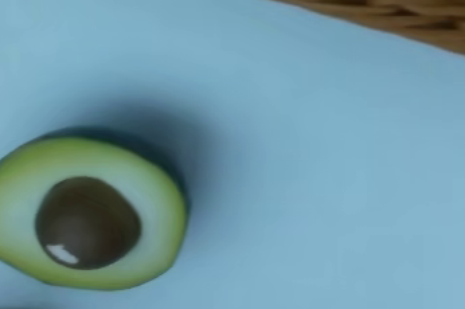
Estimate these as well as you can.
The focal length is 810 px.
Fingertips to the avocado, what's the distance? 16.0 centimeters
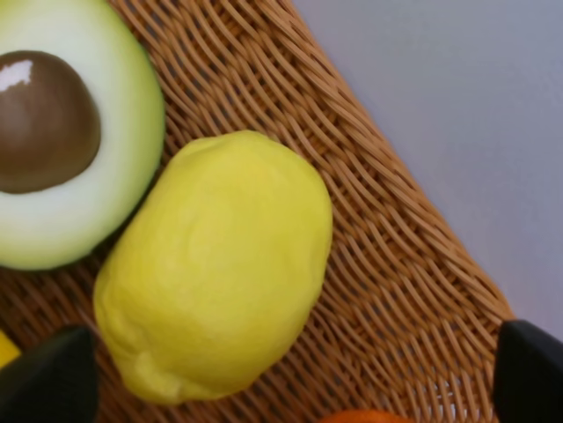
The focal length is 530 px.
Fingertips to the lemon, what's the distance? 3.1 centimeters
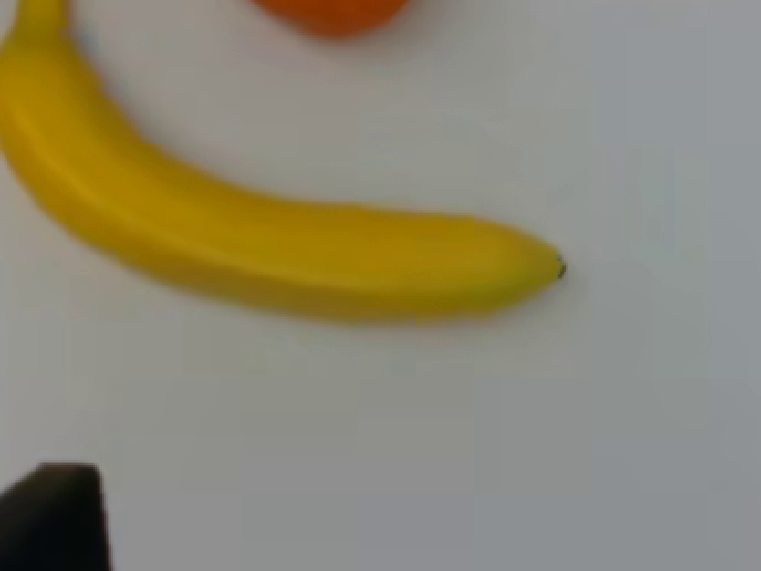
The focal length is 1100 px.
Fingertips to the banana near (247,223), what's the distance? 22.6 centimeters
